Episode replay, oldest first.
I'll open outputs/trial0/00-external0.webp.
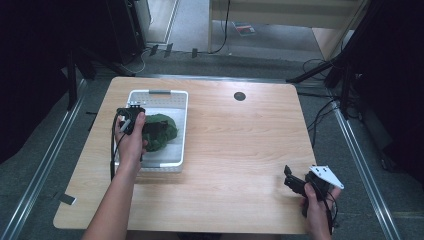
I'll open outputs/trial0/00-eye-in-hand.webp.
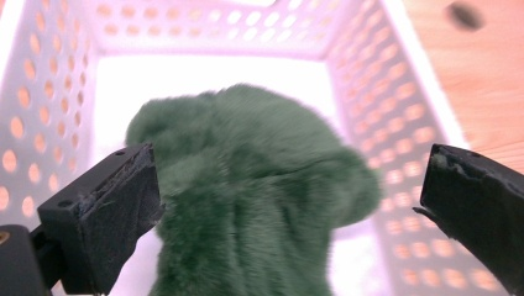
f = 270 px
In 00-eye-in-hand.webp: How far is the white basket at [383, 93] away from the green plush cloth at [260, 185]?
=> Looks like 11.5 centimeters.
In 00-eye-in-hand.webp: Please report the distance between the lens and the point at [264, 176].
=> Roughly 12.3 centimeters from the viewpoint.
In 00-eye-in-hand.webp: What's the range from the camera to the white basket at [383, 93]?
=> 18.0 centimeters.
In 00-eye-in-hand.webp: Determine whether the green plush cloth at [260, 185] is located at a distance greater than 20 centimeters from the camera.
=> no
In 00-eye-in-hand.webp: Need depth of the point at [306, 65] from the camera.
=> 24.4 centimeters.
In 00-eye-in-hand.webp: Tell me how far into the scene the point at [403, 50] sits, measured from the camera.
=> Somewhere near 16.2 centimeters.
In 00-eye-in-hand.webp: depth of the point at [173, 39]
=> 20.8 centimeters from the camera.
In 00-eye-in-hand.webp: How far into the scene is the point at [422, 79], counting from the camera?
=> Looks like 15.1 centimeters.
